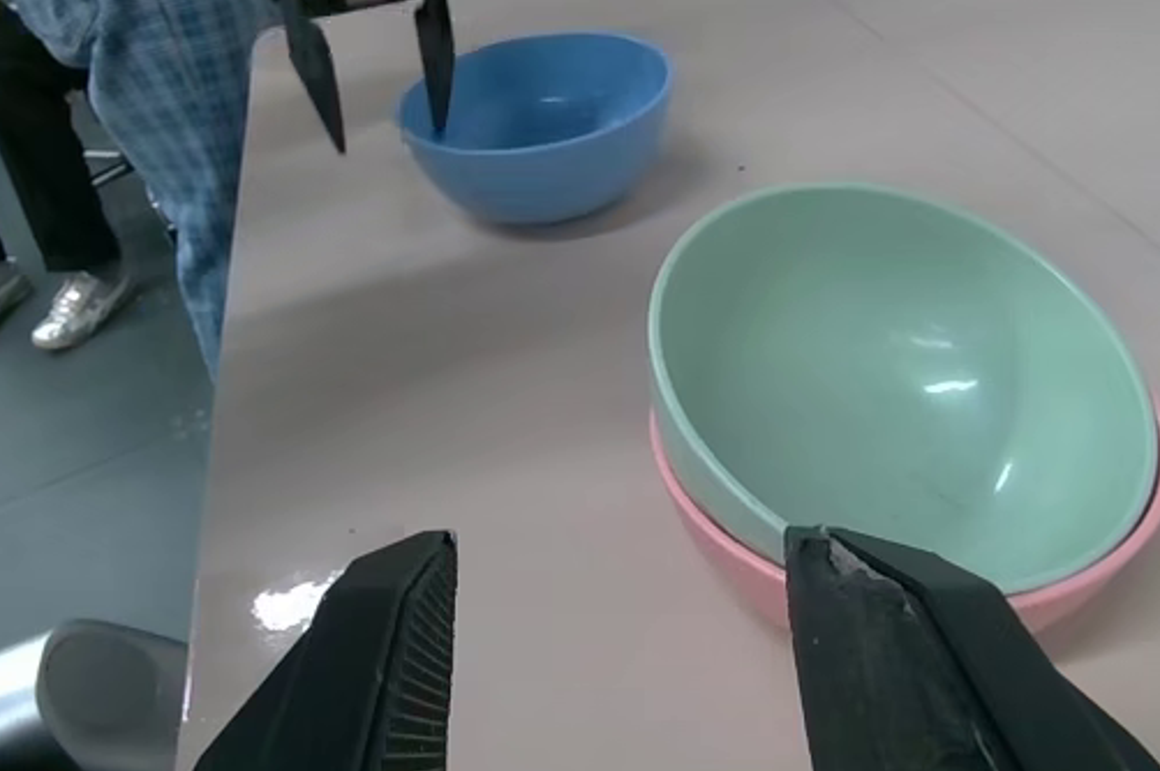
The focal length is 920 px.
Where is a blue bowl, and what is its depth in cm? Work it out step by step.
Pixel: (560, 100)
Edge pixels: (403, 128), (662, 128)
Size in pixels = 662 - 403 = 259 px
True size ≈ 12.1 cm
Distance = focal length × true size / size in pixels = 920 × 12.1 / 259 = 43.0 cm
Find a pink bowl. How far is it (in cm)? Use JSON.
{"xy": [749, 573], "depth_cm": 22.6}
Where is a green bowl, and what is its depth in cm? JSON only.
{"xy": [872, 365], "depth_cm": 27.8}
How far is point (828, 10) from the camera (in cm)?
57.8
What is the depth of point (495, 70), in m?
0.458
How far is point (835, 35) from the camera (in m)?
0.548
